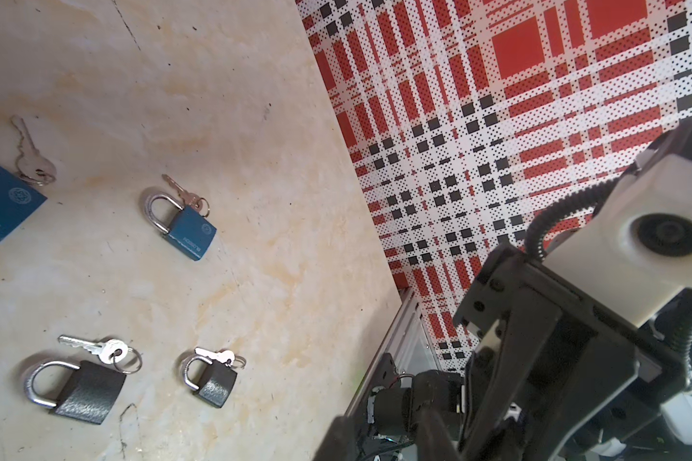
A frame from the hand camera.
> If the camera were rotated 180 degrees about its viewing axis, would the padlock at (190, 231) appear to the left of the gripper?
no
> If the camera image were mistakenly flipped horizontally, would the padlock appear to the left or right of the gripper?
right
> Which side edge of the image, left or right, would the small key at (109, 349) reach first if pushed sideways along the shortest route out?
left
